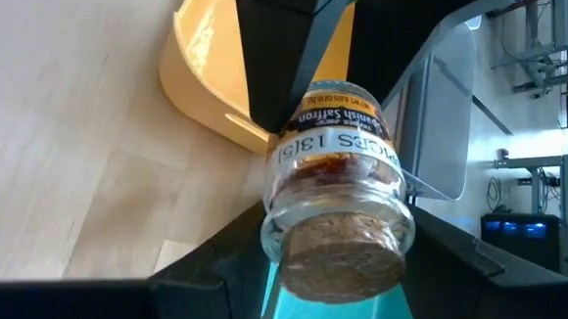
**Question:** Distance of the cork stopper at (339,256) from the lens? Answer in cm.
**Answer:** 7.3 cm.

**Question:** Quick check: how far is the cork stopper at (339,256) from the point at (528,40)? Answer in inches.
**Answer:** 137.9 in.

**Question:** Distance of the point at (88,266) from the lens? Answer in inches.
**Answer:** 7.4 in.

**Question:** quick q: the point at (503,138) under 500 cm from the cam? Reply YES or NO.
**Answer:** YES.

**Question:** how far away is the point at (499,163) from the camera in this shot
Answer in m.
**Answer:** 2.441 m.

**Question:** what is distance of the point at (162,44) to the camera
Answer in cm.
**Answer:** 23.3 cm.

